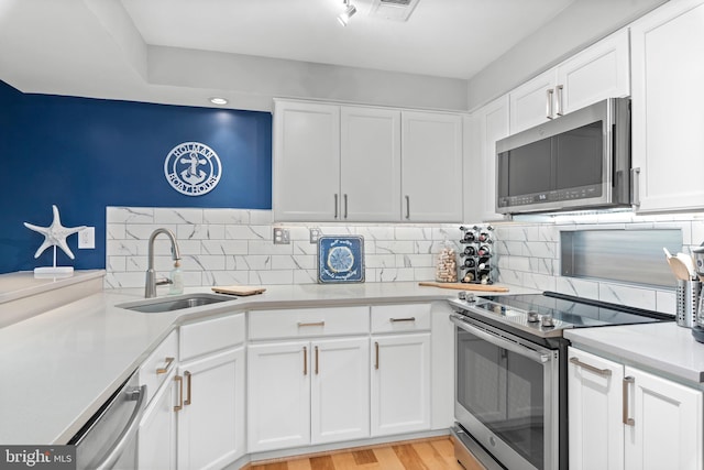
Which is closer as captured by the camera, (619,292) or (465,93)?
(619,292)

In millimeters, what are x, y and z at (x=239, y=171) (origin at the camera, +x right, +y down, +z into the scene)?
(-792, -448, 2791)

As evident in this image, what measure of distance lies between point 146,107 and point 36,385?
2.18 m

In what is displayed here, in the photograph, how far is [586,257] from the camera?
2.27m

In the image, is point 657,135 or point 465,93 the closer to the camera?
point 657,135

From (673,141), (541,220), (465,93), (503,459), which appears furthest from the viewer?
(465,93)

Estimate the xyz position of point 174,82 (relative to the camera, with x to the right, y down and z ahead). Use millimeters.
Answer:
(-1048, -902, 2344)

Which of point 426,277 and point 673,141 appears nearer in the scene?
point 673,141

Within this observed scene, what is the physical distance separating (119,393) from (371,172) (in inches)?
77.0

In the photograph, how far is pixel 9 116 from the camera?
239 cm

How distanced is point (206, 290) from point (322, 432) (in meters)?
1.13

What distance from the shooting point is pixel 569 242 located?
2.38 meters

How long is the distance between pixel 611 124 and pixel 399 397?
175 centimetres

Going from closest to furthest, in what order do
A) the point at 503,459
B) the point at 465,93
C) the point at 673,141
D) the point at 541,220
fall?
the point at 673,141
the point at 503,459
the point at 541,220
the point at 465,93

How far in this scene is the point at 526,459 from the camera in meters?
1.68

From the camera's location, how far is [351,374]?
2.24 metres

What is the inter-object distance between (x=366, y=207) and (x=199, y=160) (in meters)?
1.19

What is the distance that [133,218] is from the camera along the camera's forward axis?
8.56ft

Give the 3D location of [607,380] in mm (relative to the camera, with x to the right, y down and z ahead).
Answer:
(864, 490, 1342)

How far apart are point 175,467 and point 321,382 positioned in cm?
79

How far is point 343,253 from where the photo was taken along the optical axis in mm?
2908

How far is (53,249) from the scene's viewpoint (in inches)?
97.3

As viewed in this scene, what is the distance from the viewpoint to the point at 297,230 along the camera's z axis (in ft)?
9.37
